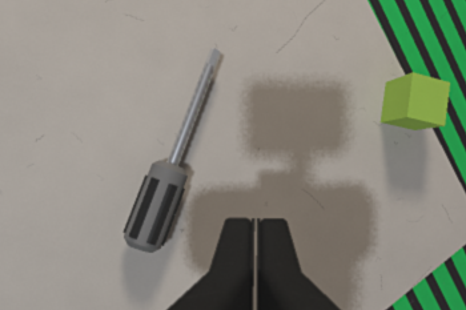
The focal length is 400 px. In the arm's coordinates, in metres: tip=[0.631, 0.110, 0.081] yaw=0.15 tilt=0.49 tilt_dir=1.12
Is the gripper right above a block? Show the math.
Block: pixel (416, 101)
Going straight down, the gripper lands at: (199, 210)
Gap right in the picture ≈ 0.127 m
Gap up in the picture ≈ 0.067 m
Picture right, in the arm's axes = (cos(yaw), sin(yaw)) = (cos(0.15), sin(0.15)) = (0.989, 0.149)
Picture up, in the arm's axes = (-sin(yaw), cos(yaw)) = (-0.149, 0.989)
Move = gap right × picture right + gap up × picture up = 0.127 × (0.989, 0.149) + 0.067 × (-0.149, 0.989) = (0.116, 0.085) m
New position = tip + move = (0.631, 0.110) + (0.116, 0.085) = (0.747, 0.195) m
Length of the move = √(0.116² + 0.085²) = 0.144 m
Lined up (within 0.02 m)? 0.144 ≥ 0.02, so no
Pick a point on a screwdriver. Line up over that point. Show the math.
Screwdriver: pixel (167, 178)
Going straight down, the gripper lands at: (199, 210)
Gap right in the picture ≈ -0.020 m
Gap up in the picture ≈ 0.019 m
Picture right, in the arm's axes = (cos(yaw), sin(yaw)) = (cos(0.15), sin(0.15)) = (0.989, 0.149)
Picture up, in the arm's axes = (-sin(yaw), cos(yaw)) = (-0.149, 0.989)
Move = gap right × picture right + gap up × picture up = -0.020 × (0.989, 0.149) + 0.019 × (-0.149, 0.989) = (-0.023, 0.016) m
New position = tip + move = (0.631, 0.110) + (-0.023, 0.016) = (0.608, 0.126) m
Length of the move = √((-0.023)² + 0.016²) = 0.028 m
Lined up before moving (within 0.02 m)? 0.028 ≥ 0.02, so no
